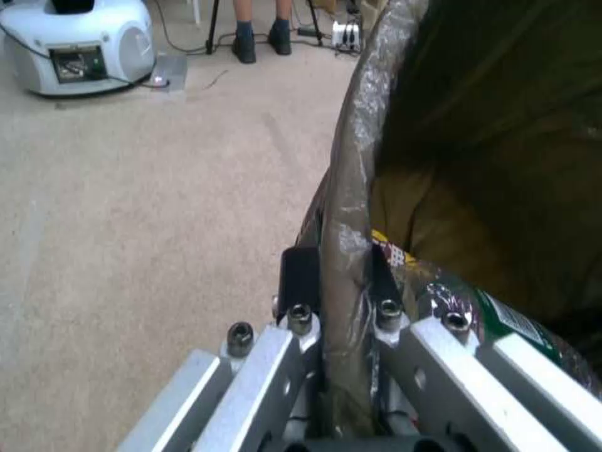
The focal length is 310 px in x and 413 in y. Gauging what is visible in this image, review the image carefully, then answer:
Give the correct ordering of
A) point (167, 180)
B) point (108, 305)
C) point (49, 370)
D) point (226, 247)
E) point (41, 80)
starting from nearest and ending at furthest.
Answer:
point (49, 370) → point (108, 305) → point (226, 247) → point (167, 180) → point (41, 80)

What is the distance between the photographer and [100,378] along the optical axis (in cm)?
57.4

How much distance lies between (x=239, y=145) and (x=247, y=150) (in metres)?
0.044

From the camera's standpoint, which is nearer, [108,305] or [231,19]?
[108,305]

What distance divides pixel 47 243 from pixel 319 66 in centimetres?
136.3

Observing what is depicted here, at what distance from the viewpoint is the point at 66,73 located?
1.201 metres

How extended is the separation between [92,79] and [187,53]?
55.9 centimetres

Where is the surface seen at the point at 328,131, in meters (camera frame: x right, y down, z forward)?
(0.113, -0.280, 1.229)

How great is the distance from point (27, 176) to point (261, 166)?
0.702 m

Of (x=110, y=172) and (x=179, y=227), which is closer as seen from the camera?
(x=179, y=227)

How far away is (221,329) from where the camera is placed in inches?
25.47

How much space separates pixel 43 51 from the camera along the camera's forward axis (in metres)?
1.144

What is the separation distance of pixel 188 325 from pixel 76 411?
21.2 centimetres

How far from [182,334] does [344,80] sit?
50.68 inches

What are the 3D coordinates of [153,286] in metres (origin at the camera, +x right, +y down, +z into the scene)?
(-0.335, 0.104, 0.708)

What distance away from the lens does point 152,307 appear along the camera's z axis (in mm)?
674

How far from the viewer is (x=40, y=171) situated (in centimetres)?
95.0

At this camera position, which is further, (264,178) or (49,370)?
(264,178)

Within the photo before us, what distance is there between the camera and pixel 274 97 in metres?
1.400

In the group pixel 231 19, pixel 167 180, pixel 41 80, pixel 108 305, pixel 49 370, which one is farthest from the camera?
pixel 231 19

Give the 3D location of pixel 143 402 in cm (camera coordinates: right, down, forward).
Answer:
(-27.9, 23.5, 54.6)

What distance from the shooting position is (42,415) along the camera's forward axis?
529mm

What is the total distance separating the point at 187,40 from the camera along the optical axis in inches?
71.30
